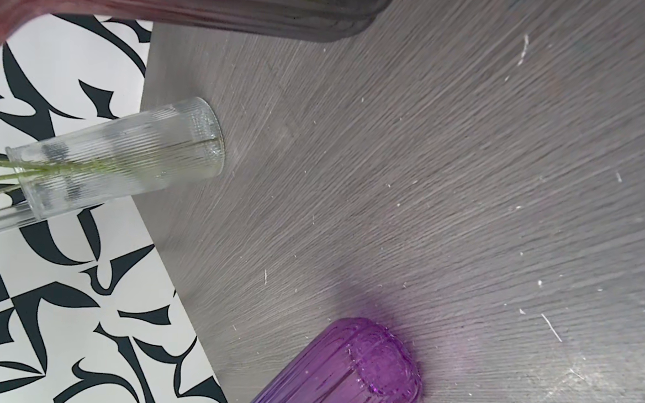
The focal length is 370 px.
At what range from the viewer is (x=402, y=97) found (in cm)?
24.7

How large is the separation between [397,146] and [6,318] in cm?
82.0

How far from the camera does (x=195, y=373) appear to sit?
801mm

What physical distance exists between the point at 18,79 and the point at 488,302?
0.621 metres

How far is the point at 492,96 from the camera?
20.7 centimetres

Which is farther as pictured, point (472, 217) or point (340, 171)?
point (340, 171)

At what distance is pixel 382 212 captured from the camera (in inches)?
11.11

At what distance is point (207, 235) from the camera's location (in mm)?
559

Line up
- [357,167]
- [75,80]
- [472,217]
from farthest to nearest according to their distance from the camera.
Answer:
1. [75,80]
2. [357,167]
3. [472,217]

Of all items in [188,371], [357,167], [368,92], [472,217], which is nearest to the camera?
[472,217]

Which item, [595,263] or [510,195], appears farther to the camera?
[510,195]

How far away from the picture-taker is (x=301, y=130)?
1.070ft

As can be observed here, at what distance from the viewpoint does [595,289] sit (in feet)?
0.626

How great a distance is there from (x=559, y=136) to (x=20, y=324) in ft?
2.934

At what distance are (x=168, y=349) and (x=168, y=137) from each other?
1.885 feet

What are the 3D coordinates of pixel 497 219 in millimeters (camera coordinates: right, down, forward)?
(99, 11, 219)

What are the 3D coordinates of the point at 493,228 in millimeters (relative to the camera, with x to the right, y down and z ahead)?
(98, 16, 221)

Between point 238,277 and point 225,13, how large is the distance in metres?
0.389

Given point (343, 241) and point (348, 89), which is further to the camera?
point (343, 241)

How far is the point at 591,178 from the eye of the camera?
0.183 m

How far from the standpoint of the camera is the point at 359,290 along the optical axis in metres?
0.326

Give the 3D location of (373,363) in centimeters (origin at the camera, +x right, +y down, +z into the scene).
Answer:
(3.8, 11.8, 27.7)

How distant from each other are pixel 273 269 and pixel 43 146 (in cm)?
25.8
